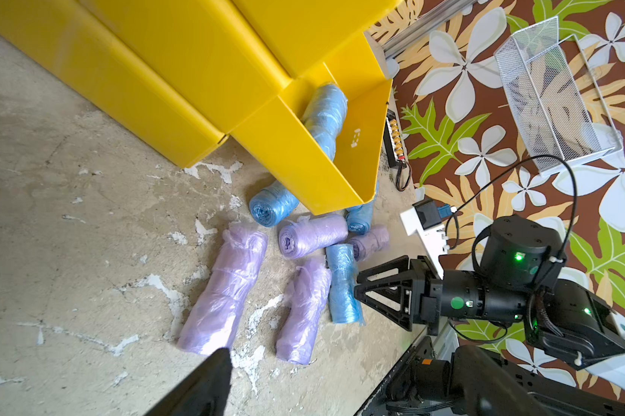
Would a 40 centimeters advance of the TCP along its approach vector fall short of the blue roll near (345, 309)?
no
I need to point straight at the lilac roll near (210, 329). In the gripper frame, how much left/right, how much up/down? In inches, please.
left: 4.2 inches / down: 2.8 inches
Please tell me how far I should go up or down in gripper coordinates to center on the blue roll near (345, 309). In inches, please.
down: 6.3 inches
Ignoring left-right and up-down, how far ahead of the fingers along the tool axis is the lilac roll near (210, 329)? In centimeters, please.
7.4 centimeters
